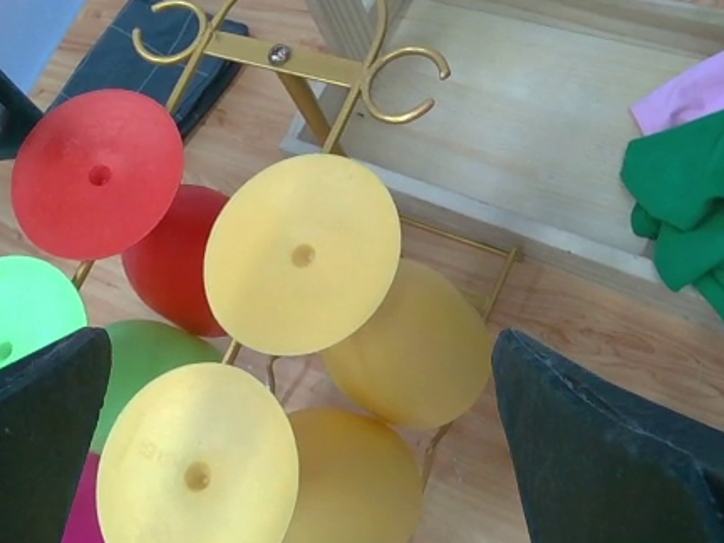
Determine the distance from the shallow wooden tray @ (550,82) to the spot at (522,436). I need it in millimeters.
My estimate is 526 mm.
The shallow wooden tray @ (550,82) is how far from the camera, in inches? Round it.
Its depth is about 24 in.
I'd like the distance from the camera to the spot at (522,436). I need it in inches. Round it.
5 in, roughly.
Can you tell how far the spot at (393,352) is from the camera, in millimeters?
The camera is 287 mm from the spot at (393,352).
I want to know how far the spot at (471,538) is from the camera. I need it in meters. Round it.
The depth is 0.49 m.
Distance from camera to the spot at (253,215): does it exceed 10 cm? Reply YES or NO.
YES
